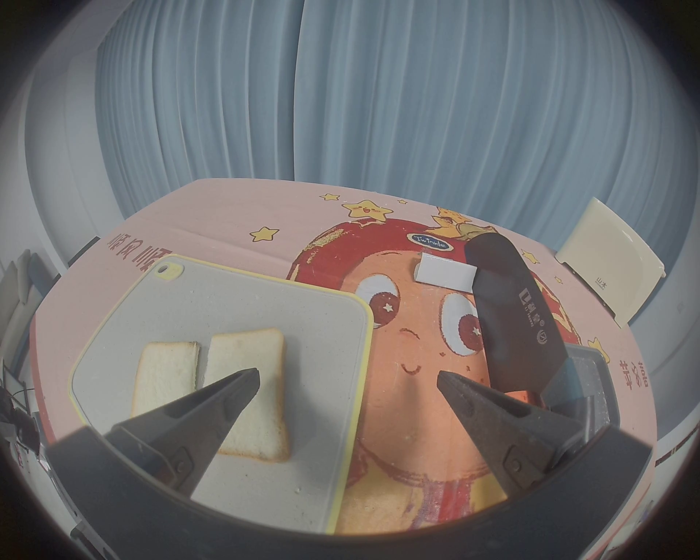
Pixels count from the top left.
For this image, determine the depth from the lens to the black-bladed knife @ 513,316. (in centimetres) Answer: 10.6
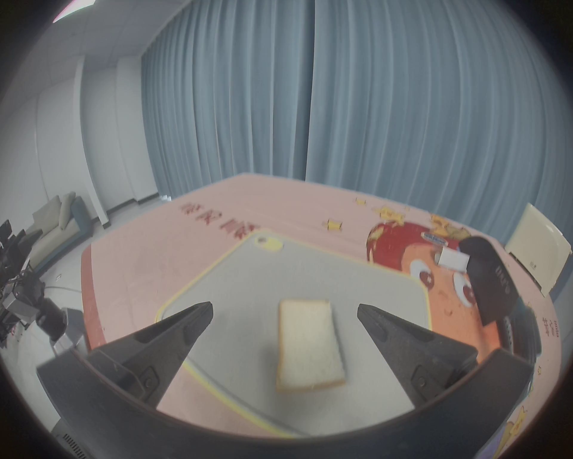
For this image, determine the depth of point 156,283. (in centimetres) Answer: 15.0
